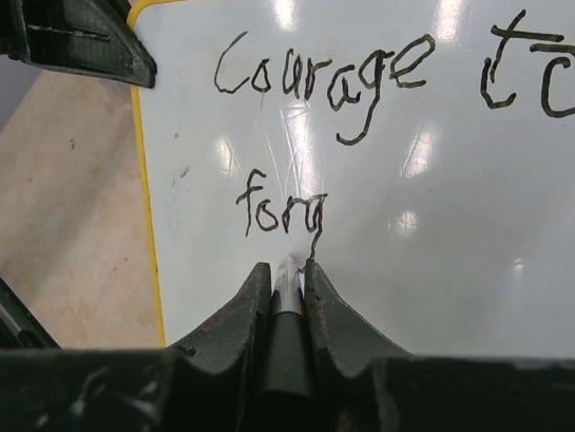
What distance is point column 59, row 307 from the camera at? 45.4 centimeters.
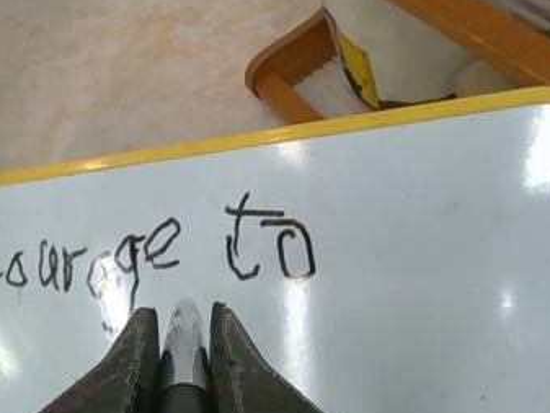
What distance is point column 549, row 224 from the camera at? 22.6 centimeters.
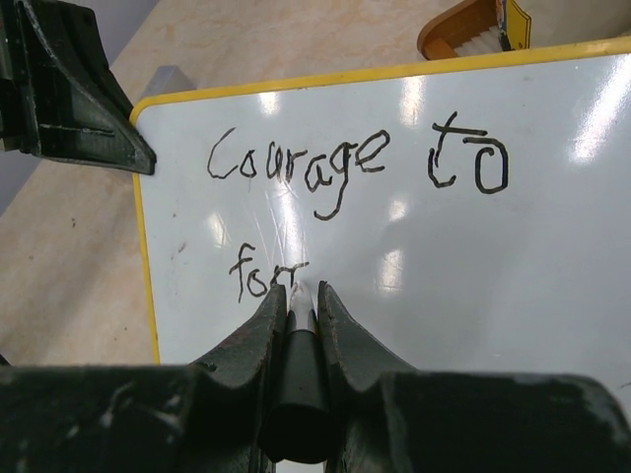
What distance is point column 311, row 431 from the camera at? 7.5 centimeters.
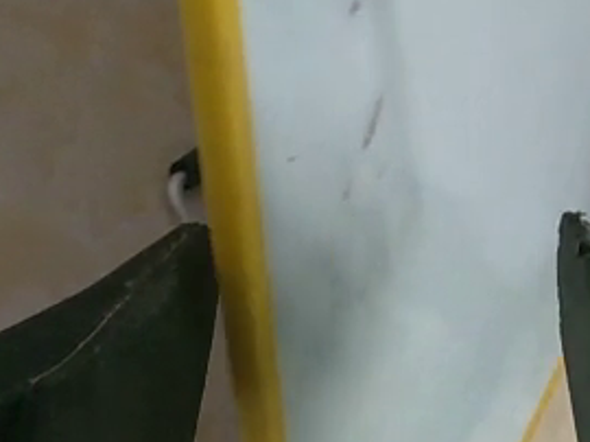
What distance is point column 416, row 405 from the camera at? 20.1 centimeters.
